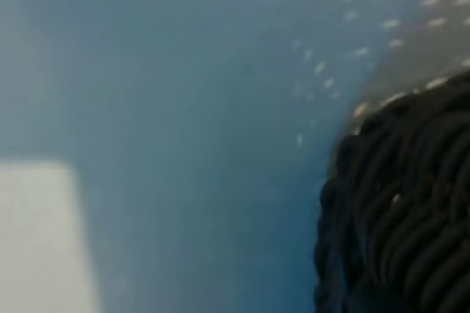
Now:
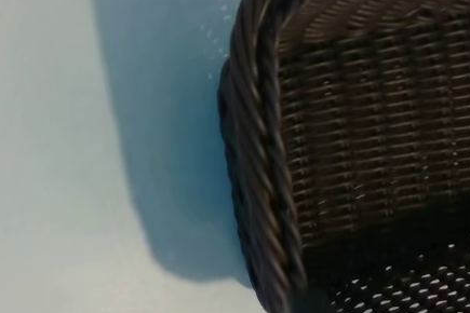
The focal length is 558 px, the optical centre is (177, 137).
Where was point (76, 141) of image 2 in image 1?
out of view
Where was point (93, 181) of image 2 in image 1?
out of view
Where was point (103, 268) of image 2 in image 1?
out of view
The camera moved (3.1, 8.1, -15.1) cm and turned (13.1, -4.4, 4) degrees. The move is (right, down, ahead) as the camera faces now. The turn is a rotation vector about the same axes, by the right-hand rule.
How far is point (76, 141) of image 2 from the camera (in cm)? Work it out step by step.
Same point in image 1: out of view, so can't triangulate
Depth by eye ≈ 20.6 cm
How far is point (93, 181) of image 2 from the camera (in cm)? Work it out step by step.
Same point in image 1: out of view, so can't triangulate
Depth by eye ≈ 21.1 cm
